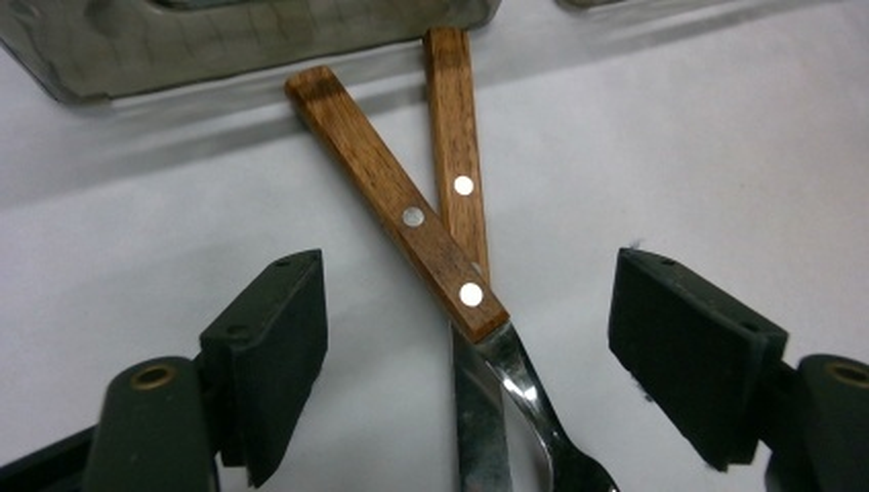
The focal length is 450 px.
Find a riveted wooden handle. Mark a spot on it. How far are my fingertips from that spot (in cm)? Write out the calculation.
Where the fingertips would meet: pixel (472, 275), depth ≈ 11.4 cm
Riveted wooden handle: pixel (326, 107), depth ≈ 13.5 cm
Forward = object depth - fingertip depth = 13.5 - 11.4 = 2.1 cm
Right of the fingertips ≈ -4.2 cm
Down from the fingertips ≈ -5.0 cm
Total distance = sqrt(forward^2 + right^2 + down^2) = sqrt(2.1^2 + (-4.2)^2 + (-5.0)^2) = 6.9 cm
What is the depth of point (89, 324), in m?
0.11
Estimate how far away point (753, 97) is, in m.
0.20
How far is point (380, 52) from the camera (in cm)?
15.9
